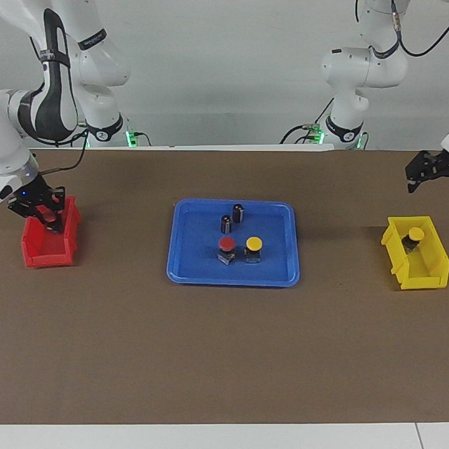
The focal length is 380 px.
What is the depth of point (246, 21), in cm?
153.4
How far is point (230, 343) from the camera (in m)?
0.880
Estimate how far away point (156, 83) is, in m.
1.740
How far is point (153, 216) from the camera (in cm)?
108.5
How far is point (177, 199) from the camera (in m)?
1.123
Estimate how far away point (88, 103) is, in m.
1.185
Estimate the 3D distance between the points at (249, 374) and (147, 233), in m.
0.454
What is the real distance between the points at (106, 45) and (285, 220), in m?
0.695
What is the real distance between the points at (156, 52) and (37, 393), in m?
1.361
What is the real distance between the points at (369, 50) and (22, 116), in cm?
94.4
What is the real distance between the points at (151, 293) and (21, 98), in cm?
51.3
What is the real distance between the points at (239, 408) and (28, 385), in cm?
45.3
